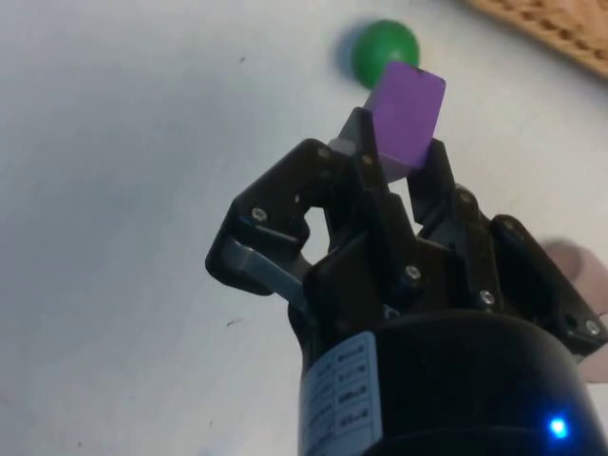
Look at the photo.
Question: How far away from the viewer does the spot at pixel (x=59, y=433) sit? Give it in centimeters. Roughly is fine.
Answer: 56 cm.

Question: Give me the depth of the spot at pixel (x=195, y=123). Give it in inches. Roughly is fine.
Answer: 16 in.

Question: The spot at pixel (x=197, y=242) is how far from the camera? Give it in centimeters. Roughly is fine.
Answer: 46 cm.

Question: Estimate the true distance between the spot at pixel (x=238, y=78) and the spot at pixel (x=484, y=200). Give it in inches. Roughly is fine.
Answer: 8 in.

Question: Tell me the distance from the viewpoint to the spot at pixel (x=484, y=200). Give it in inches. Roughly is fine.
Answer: 18 in.

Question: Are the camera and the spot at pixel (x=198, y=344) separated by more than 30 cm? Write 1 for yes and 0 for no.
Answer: 1

